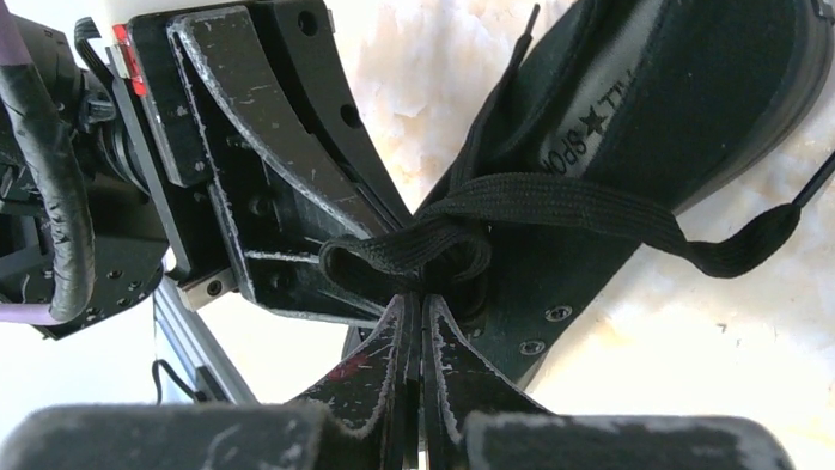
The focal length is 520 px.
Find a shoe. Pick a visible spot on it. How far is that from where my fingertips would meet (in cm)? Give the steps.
Where the fingertips would meet: at (419, 303), depth ≈ 14.9 cm
Shoe: at (666, 81), depth ≈ 11.8 cm
Ahead = object depth − fingertip depth = 11.8 − 14.9 = -3.1 cm
Right of the fingertips ≈ 5.8 cm
Down from the fingertips ≈ -5.5 cm
Distance = √(ahead² + right² + down²) = √((-3.1)² + 5.8² + (-5.5)²) = 8.6 cm
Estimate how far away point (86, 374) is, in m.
0.737
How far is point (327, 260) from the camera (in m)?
0.165
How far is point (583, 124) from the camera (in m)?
0.142
